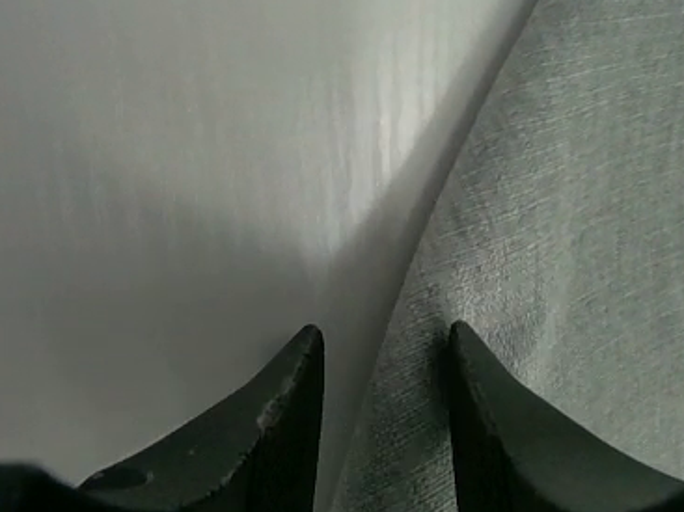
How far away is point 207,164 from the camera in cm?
13.0

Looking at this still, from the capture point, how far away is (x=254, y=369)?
5.72 inches

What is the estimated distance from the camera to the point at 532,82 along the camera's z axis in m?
0.16

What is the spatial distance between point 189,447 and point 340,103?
7.7 centimetres

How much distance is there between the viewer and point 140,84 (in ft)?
0.40

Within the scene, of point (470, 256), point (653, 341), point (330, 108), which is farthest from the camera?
point (653, 341)

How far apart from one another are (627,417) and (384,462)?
0.347 ft

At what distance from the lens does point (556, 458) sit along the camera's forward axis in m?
0.08

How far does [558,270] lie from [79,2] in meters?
0.13

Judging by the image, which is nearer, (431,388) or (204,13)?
(204,13)

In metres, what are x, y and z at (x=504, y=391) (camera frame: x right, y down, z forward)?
(0.024, 0.020, 0.106)

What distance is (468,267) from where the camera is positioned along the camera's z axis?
16.1 centimetres

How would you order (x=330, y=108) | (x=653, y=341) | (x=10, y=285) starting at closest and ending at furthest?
(x=10, y=285) → (x=330, y=108) → (x=653, y=341)

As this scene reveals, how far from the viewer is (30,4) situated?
10.9 cm

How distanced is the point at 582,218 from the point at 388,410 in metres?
0.08

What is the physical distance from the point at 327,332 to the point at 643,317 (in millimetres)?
115

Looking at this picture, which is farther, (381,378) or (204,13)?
(381,378)

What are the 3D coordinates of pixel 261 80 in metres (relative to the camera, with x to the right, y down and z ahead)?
(-0.014, -0.031, 0.131)

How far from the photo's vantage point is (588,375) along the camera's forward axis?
0.20 m

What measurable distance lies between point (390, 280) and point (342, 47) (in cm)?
5.0

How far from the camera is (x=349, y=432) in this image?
0.16m

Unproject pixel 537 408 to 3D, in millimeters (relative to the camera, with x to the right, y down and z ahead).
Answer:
(27, 21, 99)
